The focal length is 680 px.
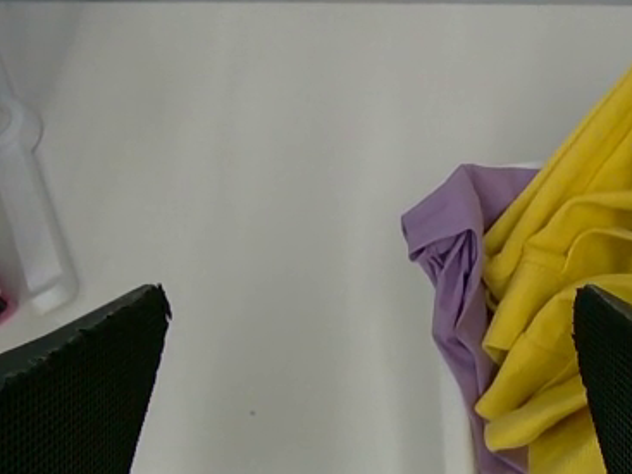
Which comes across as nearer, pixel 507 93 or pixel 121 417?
pixel 121 417

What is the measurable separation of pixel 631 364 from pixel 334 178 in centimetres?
44.6

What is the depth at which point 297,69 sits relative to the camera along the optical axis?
23.63 inches

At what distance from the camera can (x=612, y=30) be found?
56.1cm

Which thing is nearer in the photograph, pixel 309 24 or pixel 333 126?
pixel 333 126

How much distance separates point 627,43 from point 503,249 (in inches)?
13.69

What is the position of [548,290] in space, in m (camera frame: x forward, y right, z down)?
(0.299, 0.105, 0.024)

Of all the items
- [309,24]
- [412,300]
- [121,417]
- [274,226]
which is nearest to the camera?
[121,417]

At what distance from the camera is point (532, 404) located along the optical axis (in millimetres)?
269

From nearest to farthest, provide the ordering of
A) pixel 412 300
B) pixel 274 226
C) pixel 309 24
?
pixel 412 300, pixel 274 226, pixel 309 24

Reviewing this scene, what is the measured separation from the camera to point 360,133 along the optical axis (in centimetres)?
56.4

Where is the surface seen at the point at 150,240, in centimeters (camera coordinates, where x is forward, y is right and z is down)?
(55.8, -13.1, 0.2)

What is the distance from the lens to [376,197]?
0.538 m

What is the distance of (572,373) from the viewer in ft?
0.962

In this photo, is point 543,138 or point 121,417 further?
point 543,138

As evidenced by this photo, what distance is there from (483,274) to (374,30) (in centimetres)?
35.7

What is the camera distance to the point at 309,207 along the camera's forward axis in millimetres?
545

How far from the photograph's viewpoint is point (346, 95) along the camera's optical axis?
58.1 centimetres

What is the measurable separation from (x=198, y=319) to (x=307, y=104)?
203mm

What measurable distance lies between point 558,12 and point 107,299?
1.490 feet

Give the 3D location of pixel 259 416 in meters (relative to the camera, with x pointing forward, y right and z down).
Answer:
(0.489, -0.039, 0.126)

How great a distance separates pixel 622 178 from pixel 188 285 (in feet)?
1.116

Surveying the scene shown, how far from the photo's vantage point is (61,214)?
22.89 inches
